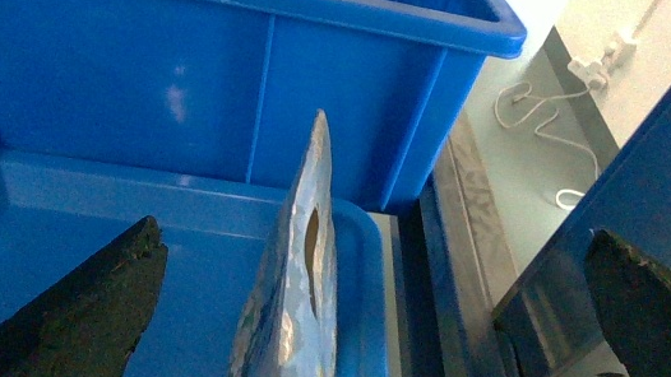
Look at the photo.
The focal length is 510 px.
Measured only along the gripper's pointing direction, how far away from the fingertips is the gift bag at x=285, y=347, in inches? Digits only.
0.8

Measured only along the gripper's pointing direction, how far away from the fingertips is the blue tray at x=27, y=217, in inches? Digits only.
6.9

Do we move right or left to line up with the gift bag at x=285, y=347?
left

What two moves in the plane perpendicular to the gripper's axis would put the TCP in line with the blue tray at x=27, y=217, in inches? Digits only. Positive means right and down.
[-8.2, 6.0]

